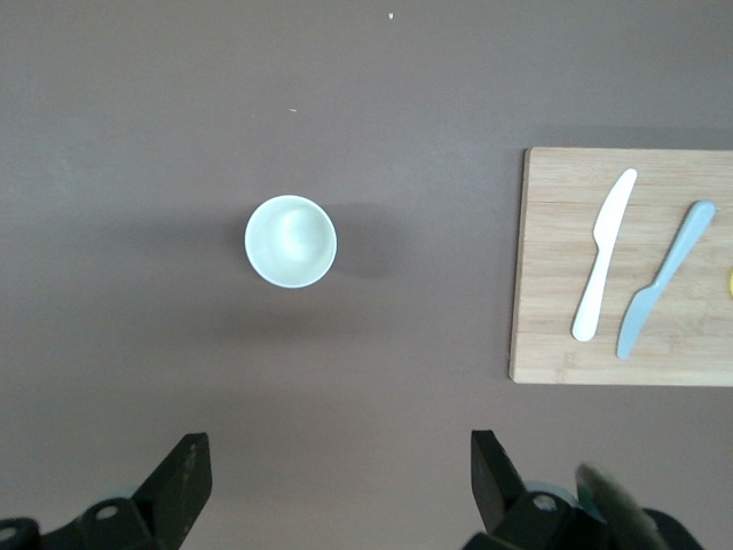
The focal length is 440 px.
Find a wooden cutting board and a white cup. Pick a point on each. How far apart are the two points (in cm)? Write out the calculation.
Wooden cutting board: at (683, 348), depth ~ 45.1 cm
White cup: at (289, 234), depth ~ 41.5 cm
Offset across the image ~ 41.3 cm
Depth offset = 45.1 - 41.5 = 3.6 cm
Distance = sqrt(offset across the image**2 + depth offset**2) = sqrt(41.3**2 + 3.6**2) = 41.5 cm
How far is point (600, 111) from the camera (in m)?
0.426
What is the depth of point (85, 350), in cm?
46.4
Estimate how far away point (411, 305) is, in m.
0.457
